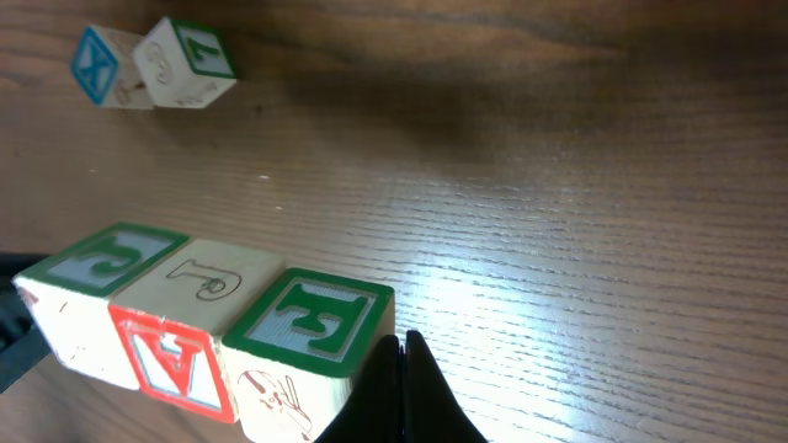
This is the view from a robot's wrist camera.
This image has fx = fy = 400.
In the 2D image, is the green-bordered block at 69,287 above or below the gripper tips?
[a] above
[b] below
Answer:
[a]
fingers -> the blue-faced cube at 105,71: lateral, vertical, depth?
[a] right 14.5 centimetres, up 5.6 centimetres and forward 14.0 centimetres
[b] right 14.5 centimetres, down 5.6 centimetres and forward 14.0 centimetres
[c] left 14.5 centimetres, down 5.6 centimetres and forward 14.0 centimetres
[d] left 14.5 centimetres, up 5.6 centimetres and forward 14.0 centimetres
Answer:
[d]
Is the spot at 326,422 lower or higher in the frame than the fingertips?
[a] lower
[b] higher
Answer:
[a]
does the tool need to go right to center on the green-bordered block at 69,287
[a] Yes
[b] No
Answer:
[b]
